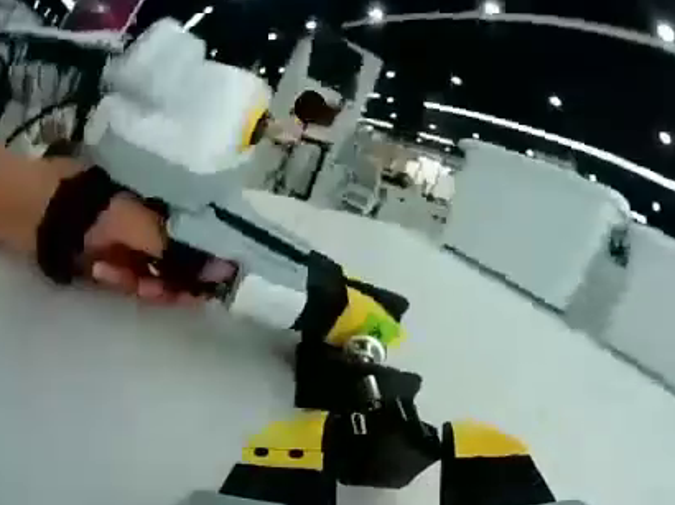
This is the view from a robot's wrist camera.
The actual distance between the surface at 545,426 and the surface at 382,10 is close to 442 centimetres.
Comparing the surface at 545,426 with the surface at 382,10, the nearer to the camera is the surface at 545,426.
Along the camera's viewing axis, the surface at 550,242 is 63 centimetres out.
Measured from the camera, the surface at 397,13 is 334 centimetres away.
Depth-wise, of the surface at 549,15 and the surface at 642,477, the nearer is the surface at 642,477.
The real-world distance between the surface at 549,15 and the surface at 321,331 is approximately 329 centimetres.
